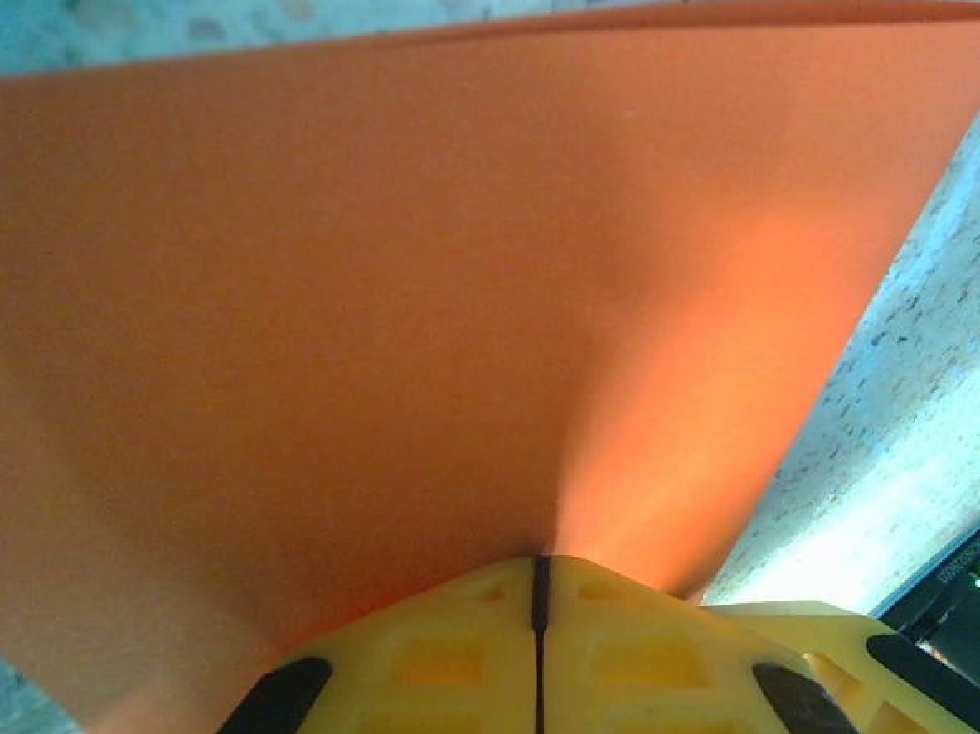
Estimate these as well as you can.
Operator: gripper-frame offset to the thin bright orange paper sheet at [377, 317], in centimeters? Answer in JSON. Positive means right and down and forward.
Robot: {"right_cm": -1.4, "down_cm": -5.1, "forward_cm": -1.9}
